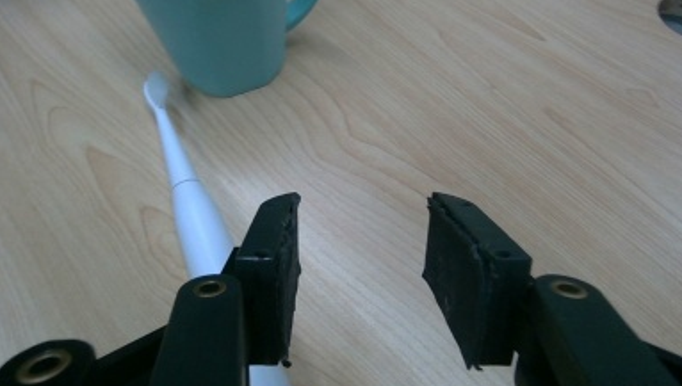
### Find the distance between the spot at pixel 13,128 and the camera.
approximately 9.2 in

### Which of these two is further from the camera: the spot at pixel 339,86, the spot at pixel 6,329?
the spot at pixel 339,86

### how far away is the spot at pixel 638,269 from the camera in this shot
approximately 8.2 in

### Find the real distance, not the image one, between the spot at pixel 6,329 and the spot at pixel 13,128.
approximately 4.9 in

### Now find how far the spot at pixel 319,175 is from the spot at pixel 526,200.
approximately 4.7 in

